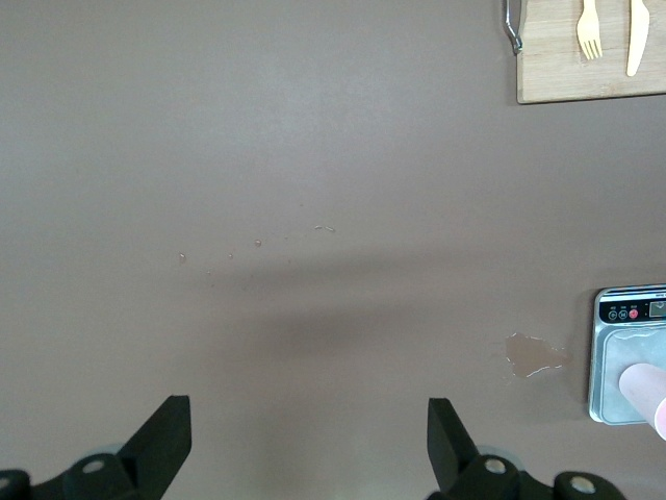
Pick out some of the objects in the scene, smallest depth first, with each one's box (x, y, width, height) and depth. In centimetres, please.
- wooden fork: [577, 0, 26, 59], 49.2 cm
- wooden knife: [626, 0, 23, 76], 50.3 cm
- wooden tray: [517, 0, 149, 103], 50.3 cm
- silver digital scale: [589, 284, 77, 141], 55.2 cm

